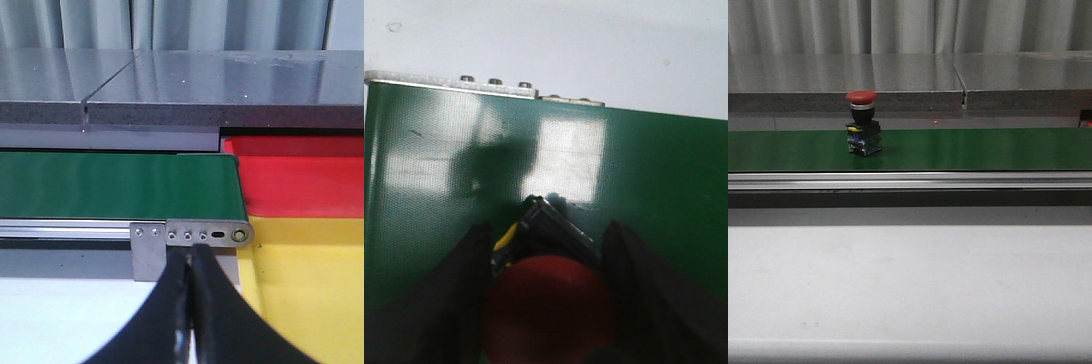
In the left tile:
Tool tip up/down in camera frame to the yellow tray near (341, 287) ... down
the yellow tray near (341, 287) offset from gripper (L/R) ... right 14.1 centimetres
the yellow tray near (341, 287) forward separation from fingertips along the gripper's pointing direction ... 20.0 centimetres
